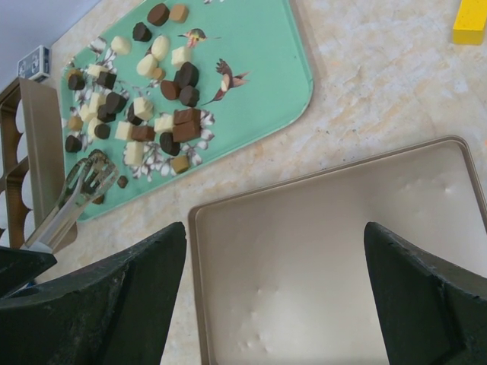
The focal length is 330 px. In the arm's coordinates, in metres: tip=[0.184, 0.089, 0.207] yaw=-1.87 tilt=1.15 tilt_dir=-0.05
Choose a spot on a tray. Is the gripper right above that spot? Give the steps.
Tray: pixel (249, 26)
Spot straight below the gripper: (376, 244)
Error right in the image ≈ -0.143 m
Error up in the image ≈ 0.280 m
Image right, in the arm's axes = (cos(yaw), sin(yaw)) = (cos(-1.87), sin(-1.87)) = (-0.295, -0.956)
Image up, in the arm's axes = (-sin(yaw), cos(yaw)) = (0.956, -0.295)
Move = error right * image right + error up * image up = -0.143 * (-0.295, -0.956) + 0.280 * (0.956, -0.295) = (0.310, 0.054) m
New position = tip + move = (0.184, 0.089) + (0.310, 0.054) = (0.494, 0.143) m
Distance to move = sqrt(0.310^2 + 0.054^2) = 0.315 m
Lined up (within 0.02 m)? 0.315 >= 0.02, so no
